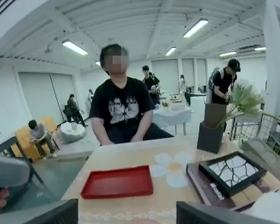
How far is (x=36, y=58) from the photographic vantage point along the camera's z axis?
8.538 feet

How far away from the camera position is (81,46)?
3111 mm

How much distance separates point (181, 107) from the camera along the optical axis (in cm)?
197.6

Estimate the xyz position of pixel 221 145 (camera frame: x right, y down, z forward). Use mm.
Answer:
(337, 115, 410)

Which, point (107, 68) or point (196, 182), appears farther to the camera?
point (107, 68)

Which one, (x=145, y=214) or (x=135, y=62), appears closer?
(x=145, y=214)

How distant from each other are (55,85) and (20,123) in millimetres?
2153

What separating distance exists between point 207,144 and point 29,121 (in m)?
2.825

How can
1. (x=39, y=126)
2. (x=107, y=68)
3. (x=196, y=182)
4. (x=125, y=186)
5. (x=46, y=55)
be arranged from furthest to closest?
(x=46, y=55)
(x=39, y=126)
(x=107, y=68)
(x=125, y=186)
(x=196, y=182)

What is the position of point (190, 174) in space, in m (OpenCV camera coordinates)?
(0.140, 0.158, 0.264)

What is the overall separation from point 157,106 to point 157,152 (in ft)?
6.026

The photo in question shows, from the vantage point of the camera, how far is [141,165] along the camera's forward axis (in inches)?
12.88

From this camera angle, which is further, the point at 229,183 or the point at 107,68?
the point at 107,68

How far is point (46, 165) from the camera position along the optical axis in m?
1.550

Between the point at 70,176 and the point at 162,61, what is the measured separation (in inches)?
237.17

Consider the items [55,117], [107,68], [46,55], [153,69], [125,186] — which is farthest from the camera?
[153,69]

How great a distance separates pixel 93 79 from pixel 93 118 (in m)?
4.893

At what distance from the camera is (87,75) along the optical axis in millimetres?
5126

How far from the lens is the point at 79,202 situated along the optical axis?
21.2 centimetres

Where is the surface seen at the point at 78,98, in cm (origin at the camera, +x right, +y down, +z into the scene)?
(-276.9, -71.7, 493.9)

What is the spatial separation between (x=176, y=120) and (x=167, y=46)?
164.08 inches

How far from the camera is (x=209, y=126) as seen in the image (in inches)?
15.86

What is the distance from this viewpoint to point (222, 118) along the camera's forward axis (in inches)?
14.95
